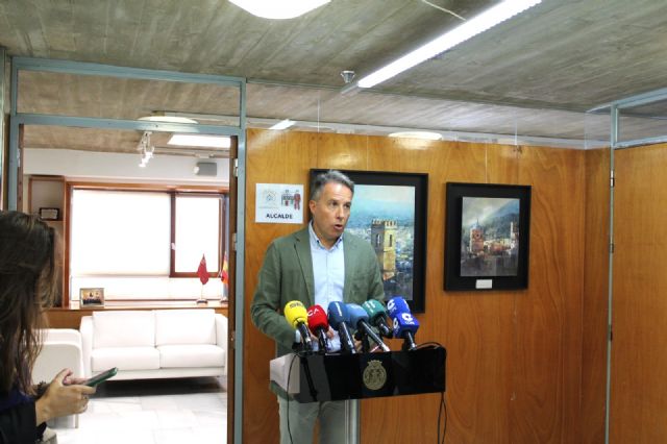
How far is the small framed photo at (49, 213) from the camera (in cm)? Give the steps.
Edge pixels: (38, 213), (60, 214)
Physical span ≈ 30.5 cm
Apparent span = √((60 − 38)² + (214 − 213)²) = 22 px
Focal length ≈ 710 px
Depth = focal length × physical span ÷ apparent span = 710 × 30.5 ÷ 22 = 984.3 cm
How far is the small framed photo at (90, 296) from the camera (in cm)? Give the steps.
Edge pixels: (79, 297), (104, 297)
Physical span ≈ 29.8 cm
Apparent span = 104 − 79 = 25 px
Depth = focal length × physical span ÷ apparent span = 710 × 29.8 ÷ 25 = 846.3 cm
